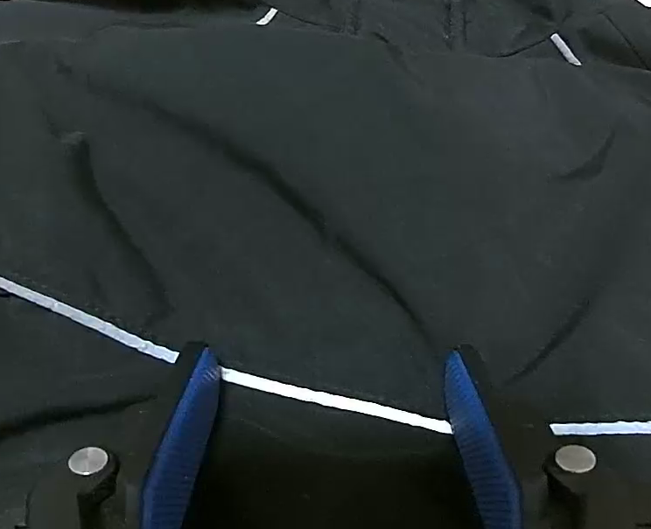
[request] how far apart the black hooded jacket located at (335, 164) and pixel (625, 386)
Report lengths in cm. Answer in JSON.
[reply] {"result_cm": 9.1}
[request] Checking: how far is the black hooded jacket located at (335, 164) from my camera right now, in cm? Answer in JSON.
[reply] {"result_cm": 13.7}
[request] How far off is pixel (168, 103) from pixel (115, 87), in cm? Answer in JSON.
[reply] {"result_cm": 2.1}
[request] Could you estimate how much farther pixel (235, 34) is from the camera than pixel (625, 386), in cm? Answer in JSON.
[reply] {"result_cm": 4.6}
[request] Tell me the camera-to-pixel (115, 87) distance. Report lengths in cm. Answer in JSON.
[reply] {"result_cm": 14.8}
